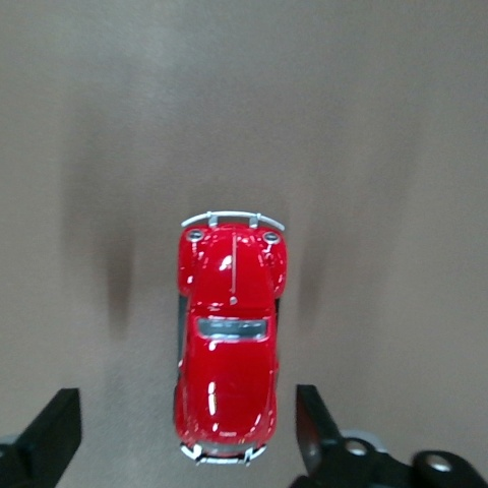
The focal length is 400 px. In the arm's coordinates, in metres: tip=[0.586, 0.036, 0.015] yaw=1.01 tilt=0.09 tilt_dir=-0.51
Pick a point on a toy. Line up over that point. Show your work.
Toy: pixel (230, 261)
Spot straight below the gripper: (189, 397)
Offset right in the picture ≈ 0.017 m
Offset up in the picture ≈ 0.059 m
Picture right, in the arm's axes = (cos(yaw), sin(yaw)) = (cos(1.01), sin(1.01)) = (0.532, 0.847)
Picture up, in the arm's axes = (-sin(yaw), cos(yaw)) = (-0.847, 0.532)
Move = offset right * picture right + offset up * picture up = 0.017 * (0.532, 0.847) + 0.059 * (-0.847, 0.532) = (-0.041, 0.046) m
New position = tip + move = (0.586, 0.036) + (-0.041, 0.046) = (0.545, 0.082) m
Distance to move = sqrt((-0.041)^2 + 0.046^2) = 0.062 m
Lined up before the move (within 0.02 m)? 0.062 >= 0.02, so no
